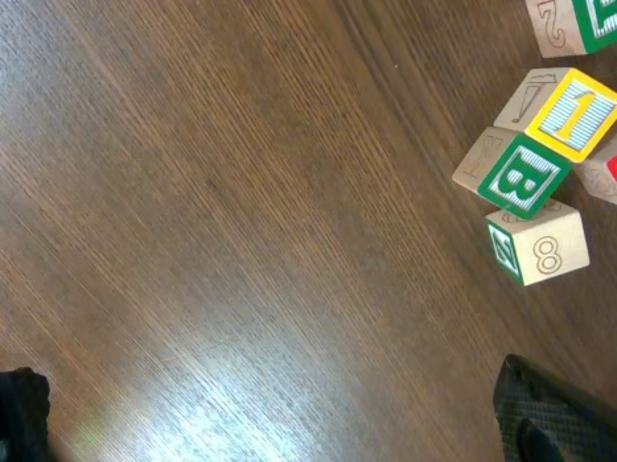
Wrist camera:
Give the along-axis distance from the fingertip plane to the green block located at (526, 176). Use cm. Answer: 11.0
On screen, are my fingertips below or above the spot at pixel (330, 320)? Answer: below
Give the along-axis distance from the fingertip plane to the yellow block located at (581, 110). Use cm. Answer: 11.2
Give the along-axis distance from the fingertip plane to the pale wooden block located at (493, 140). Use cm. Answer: 12.8
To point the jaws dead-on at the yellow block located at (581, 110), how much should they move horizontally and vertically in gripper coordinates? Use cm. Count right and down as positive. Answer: [13.6, -4.3]
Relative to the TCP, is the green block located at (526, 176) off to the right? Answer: yes
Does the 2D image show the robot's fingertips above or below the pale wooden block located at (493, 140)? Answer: below
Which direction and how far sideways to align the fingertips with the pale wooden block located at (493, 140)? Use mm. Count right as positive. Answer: 110
